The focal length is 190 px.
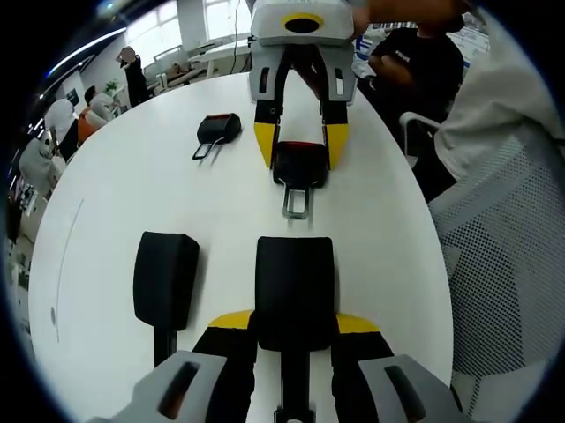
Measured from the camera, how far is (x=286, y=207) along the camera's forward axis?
0.158 meters

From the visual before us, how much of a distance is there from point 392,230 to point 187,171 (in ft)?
0.740

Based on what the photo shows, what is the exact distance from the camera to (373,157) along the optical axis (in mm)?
201

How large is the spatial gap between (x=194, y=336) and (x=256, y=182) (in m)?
0.147

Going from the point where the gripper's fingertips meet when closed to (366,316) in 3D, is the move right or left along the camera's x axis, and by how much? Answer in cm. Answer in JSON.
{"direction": "right", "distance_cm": 5.2}

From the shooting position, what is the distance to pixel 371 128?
23.5 centimetres

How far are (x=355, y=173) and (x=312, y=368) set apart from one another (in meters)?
0.184

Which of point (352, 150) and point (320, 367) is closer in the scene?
point (320, 367)

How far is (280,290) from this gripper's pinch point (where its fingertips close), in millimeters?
31

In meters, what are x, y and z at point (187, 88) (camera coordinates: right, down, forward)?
(-0.302, -0.401, 0.375)

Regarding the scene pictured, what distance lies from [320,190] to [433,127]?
71.5 centimetres

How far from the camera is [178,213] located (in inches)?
6.27

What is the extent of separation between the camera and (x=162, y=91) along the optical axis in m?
1.443

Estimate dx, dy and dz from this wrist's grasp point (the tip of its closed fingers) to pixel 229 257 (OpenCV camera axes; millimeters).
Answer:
(-51, -33, 24)

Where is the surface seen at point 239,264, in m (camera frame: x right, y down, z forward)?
(-0.039, 0.030, 0.137)

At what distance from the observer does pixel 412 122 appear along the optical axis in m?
0.530

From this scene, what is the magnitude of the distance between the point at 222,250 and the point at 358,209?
125 millimetres

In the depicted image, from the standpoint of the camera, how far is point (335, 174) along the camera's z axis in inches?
7.22

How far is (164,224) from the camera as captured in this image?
153mm

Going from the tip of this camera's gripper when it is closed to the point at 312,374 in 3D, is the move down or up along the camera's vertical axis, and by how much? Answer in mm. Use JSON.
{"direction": "down", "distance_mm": 45}

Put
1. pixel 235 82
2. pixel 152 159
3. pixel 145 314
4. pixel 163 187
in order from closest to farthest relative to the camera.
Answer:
pixel 145 314
pixel 163 187
pixel 152 159
pixel 235 82

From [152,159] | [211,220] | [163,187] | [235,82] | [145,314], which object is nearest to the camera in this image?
[145,314]

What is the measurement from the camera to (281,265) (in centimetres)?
10.8

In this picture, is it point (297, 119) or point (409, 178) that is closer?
point (409, 178)

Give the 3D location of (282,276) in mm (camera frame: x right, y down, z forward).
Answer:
(-5, 29, 103)

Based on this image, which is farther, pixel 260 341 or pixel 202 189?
pixel 202 189

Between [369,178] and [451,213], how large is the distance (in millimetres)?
104
